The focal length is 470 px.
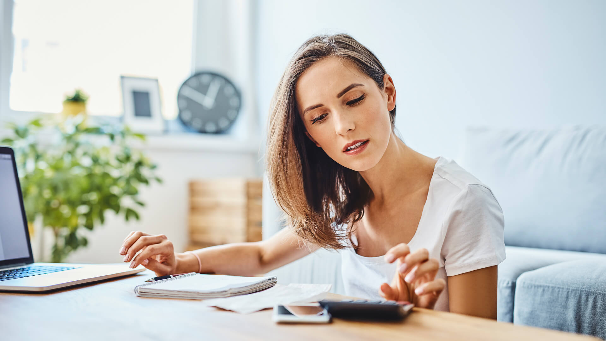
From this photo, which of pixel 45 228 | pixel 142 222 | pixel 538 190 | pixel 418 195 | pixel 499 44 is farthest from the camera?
pixel 142 222

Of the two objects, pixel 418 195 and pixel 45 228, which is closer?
pixel 418 195

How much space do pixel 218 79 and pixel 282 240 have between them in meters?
2.35

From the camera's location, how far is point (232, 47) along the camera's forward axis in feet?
11.5

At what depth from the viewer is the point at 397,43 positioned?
2.54 meters

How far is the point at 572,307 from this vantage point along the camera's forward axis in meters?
1.13

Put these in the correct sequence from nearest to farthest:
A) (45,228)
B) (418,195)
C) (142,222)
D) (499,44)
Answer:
1. (418,195)
2. (499,44)
3. (45,228)
4. (142,222)

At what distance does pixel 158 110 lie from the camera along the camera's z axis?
3078mm

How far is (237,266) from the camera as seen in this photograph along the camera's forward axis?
3.52 ft

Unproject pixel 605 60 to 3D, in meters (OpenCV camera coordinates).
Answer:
(1.15, -0.42, 1.79)

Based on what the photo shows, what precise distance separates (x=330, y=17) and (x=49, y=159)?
5.78 feet

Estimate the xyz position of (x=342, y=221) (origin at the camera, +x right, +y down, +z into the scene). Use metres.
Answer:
(0.09, 0.12, 1.11)

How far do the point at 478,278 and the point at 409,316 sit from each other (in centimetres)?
29

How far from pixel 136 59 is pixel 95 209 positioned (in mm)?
1344

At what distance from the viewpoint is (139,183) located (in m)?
2.49

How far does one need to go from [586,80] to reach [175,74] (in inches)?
98.5

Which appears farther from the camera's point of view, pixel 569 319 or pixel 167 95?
pixel 167 95

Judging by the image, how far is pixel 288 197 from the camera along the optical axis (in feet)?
3.51

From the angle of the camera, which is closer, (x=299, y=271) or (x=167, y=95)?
(x=299, y=271)

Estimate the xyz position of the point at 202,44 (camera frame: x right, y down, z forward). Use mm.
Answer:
(-723, -905, 3395)

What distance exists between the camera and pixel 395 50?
255cm

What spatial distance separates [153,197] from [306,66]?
224 cm

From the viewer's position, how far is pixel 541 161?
1.72m
